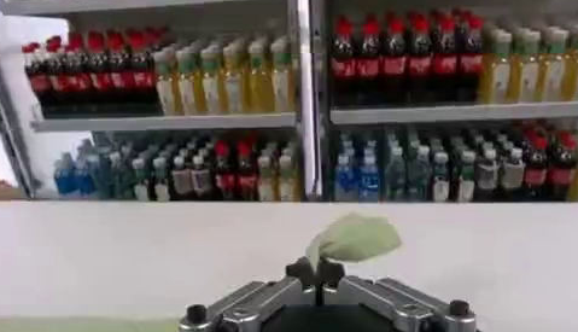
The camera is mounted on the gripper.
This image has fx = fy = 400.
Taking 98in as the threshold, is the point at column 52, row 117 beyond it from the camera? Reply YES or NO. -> NO
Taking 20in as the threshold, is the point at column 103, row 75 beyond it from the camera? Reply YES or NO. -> YES
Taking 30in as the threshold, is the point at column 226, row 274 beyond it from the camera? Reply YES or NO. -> NO
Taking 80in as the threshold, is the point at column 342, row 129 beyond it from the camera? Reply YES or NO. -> NO
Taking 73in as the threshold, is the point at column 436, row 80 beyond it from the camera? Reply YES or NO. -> NO
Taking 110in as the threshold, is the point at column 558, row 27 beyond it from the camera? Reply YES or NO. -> NO
